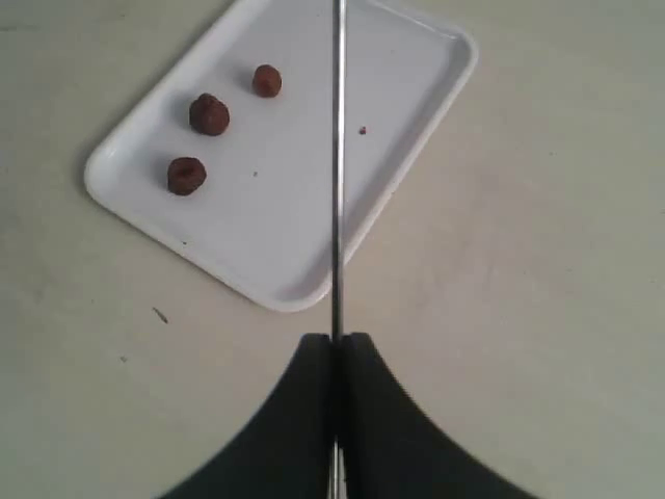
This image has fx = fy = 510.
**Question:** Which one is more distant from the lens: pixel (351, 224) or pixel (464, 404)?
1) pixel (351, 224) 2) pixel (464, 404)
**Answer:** 1

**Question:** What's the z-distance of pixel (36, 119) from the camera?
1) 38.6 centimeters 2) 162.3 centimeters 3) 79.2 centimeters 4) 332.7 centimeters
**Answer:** 1

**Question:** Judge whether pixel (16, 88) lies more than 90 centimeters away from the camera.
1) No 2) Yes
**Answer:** 1

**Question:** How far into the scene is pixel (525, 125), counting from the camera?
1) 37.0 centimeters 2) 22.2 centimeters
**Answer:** 1

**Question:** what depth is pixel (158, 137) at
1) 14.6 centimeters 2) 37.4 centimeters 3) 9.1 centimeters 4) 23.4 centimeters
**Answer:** 2

